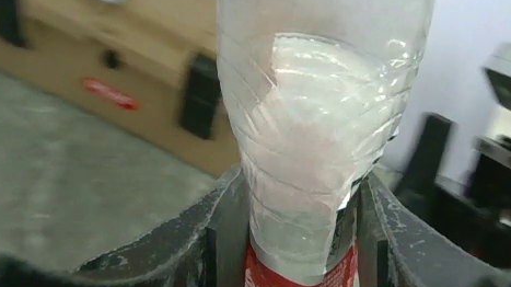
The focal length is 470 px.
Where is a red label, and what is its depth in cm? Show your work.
Pixel: (93, 84)
Edges: (82, 80), (138, 107)
Apparent size = √((138 − 82)² + (107 − 80)²) = 62 px
Physical size ≈ 8.1 cm
Distance = focal length × physical size ÷ apparent size = 470 × 8.1 ÷ 62 = 61.4 cm
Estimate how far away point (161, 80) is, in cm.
56.9
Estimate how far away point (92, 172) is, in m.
0.604
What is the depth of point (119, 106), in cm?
63.0
